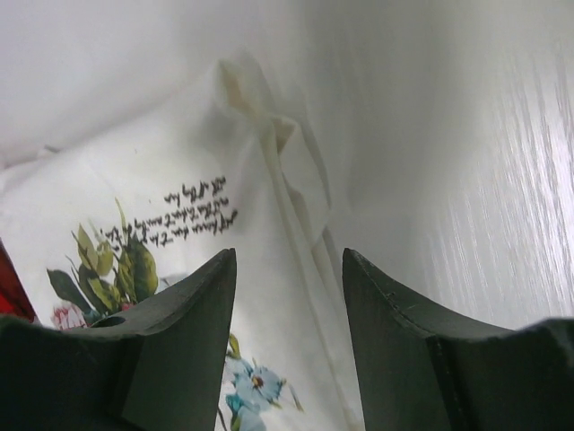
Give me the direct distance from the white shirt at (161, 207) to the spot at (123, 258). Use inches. 2.1
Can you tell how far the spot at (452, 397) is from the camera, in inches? 2.2
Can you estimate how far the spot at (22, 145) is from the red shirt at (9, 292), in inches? 6.1
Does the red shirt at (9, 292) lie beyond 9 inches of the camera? Yes.
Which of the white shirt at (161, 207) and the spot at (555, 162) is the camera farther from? white shirt at (161, 207)
